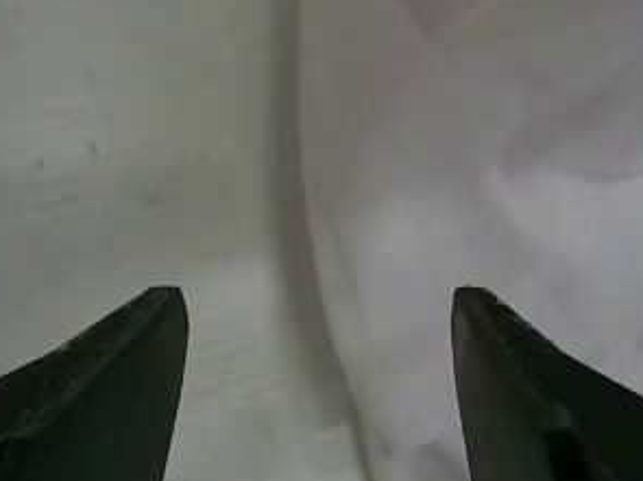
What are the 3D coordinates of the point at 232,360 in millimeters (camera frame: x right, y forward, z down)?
(-23, 219, 30)

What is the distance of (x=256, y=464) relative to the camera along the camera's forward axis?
21.8cm

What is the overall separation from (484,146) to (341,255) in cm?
5.8

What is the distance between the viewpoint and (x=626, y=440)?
0.260ft

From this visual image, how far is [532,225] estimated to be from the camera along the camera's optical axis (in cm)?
25.7

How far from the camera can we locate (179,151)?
0.722 ft

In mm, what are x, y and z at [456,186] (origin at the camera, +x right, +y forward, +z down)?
(40, 249, -16)

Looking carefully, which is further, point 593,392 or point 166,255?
point 166,255

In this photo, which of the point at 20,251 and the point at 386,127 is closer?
the point at 20,251

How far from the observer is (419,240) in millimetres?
242

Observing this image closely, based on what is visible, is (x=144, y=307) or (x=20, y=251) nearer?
(x=144, y=307)

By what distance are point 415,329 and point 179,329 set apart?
9.9 cm

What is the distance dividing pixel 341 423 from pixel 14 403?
0.466 feet

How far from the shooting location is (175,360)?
14.8 centimetres

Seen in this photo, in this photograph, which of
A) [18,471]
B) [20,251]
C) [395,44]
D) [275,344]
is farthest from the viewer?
[395,44]

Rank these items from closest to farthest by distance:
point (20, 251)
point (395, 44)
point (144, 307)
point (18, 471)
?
point (18, 471), point (144, 307), point (20, 251), point (395, 44)

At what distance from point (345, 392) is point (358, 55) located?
95mm

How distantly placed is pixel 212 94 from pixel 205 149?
1.5cm

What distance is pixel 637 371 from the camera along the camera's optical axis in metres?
0.266

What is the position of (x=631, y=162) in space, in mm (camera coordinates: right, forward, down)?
(101, 274, -26)

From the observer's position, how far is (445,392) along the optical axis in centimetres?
23.9

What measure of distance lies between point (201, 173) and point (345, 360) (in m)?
0.063

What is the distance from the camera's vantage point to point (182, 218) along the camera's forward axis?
0.218 m
